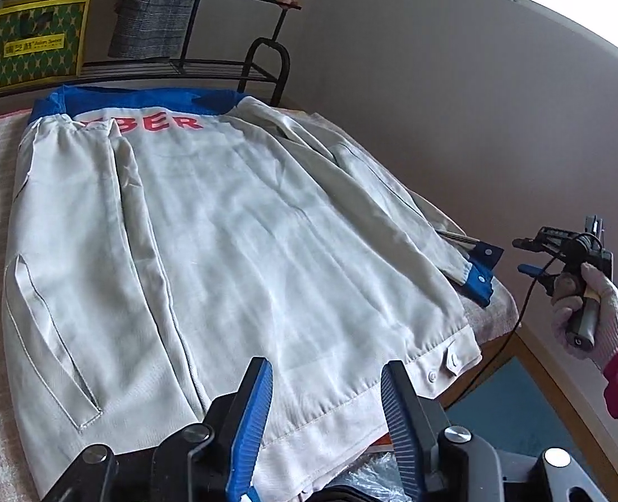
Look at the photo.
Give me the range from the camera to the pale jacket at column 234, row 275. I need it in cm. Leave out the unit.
31.0
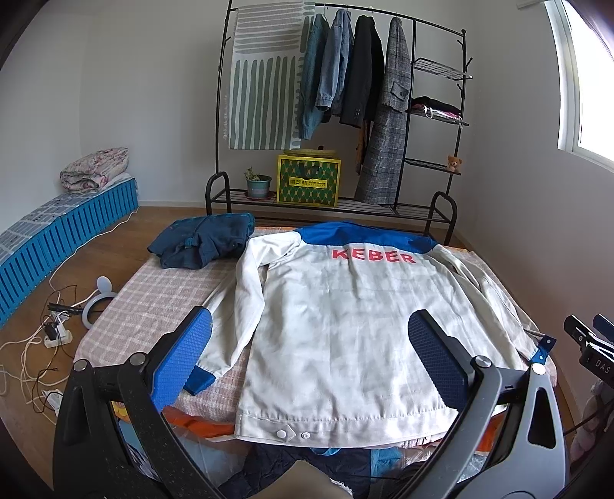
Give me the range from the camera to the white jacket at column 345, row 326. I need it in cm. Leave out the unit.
42.1
